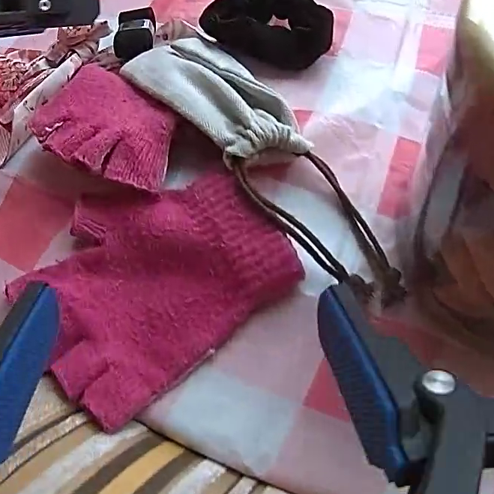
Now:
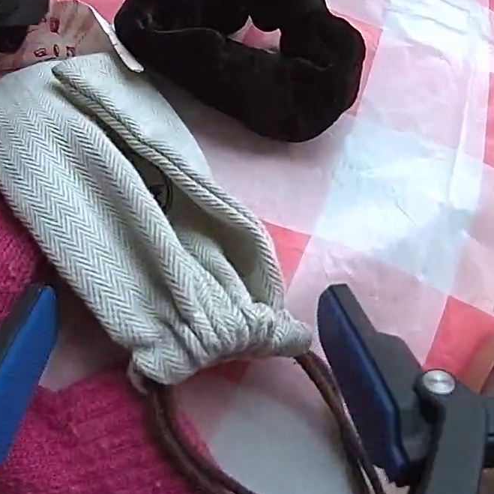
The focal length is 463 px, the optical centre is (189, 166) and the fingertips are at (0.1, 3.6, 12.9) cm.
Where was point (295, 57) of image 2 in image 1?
[296, 26]
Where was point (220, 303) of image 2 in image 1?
[263, 122]
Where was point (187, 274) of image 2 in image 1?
[247, 112]
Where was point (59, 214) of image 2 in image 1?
[185, 97]
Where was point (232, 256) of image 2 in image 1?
[268, 110]
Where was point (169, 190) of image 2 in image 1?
[235, 86]
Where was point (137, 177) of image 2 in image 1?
[220, 79]
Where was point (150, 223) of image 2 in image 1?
[227, 95]
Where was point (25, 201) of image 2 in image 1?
[167, 95]
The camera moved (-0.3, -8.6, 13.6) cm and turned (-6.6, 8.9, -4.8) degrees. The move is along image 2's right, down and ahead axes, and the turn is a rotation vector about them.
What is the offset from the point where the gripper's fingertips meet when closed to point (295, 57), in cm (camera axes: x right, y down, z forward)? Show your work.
Match in image 1: (296, 26)
Lens distortion: too large to triangulate
Estimated depth ≈ 16.1 cm
Right of the camera ≈ 3.8 cm
Down from the camera ≈ -3.9 cm
Offset = (right, down, depth) - fingertips = (3.8, -3.9, 16.1) - (0.1, 3.6, 12.9) = (3.7, -7.5, 3.2) cm
Between the fingers? no
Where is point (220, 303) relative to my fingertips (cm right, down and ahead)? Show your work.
Match in image 1: (263, 122)
Lens distortion: small
With the camera's turn undone = (263, 122) rotated by (6.6, -8.9, 4.8) degrees = (197, 72)
Disparity in y = 72 - 303 = -231 px
Pixels from centre = 72 - 166 = -94 px
Depth = (focal length * move down - pixels from centre * move ahead) / disparity = (463 * (-8.6) - (-94) * 13.6) / (-231) = (-3981.8 - (-1278.4)) / (-231) = -2703.4 / (-231) = 11.7 cm
Right of the camera = (x - centre x) * depth / focal length = (220 - 189) * 11.7 / 463 = 0.8 cm
Down from the camera = (y - centre y) * depth / focal length = (303 - 166) * 11.7 / 463 = 3.5 cm
Offset = (right, down, depth) - fingertips = (0.8, 3.5, 11.7) - (0.1, 3.6, 12.9) = (0.7, -0.1, -1.2) cm
Between the fingers? yes
